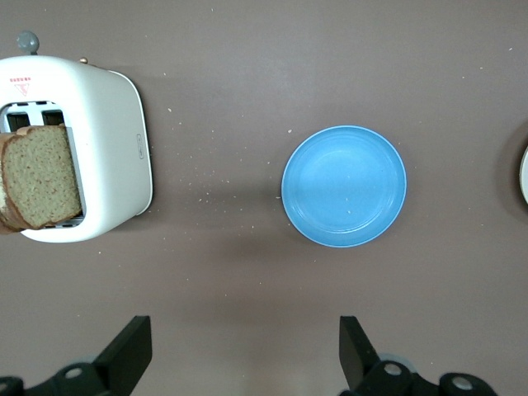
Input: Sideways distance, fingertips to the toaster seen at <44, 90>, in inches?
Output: left 9.4 in
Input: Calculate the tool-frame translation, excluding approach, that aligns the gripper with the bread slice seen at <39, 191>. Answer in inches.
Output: left 9.2 in, up 2.3 in
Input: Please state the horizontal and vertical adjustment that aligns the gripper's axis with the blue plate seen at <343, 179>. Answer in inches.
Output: right 5.3 in, up 2.6 in
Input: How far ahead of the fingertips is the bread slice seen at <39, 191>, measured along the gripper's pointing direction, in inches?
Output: 7.1 in
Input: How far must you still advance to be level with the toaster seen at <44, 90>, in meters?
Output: 0.204 m
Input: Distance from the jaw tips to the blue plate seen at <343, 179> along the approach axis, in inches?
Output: 14.5 in
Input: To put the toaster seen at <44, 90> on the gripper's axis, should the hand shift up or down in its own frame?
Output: up
